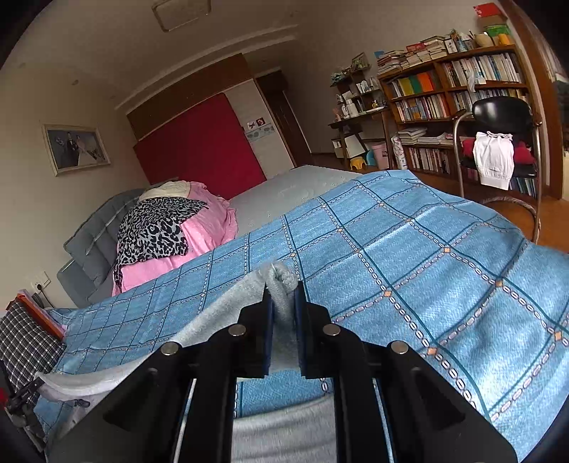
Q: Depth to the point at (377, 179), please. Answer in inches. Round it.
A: approximately 25in
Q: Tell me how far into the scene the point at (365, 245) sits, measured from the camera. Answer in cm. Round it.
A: approximately 42cm
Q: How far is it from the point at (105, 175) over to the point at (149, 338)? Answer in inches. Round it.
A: approximately 101in
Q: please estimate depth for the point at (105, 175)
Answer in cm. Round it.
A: approximately 196cm
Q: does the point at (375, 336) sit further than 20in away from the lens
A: no
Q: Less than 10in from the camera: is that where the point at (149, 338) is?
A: no
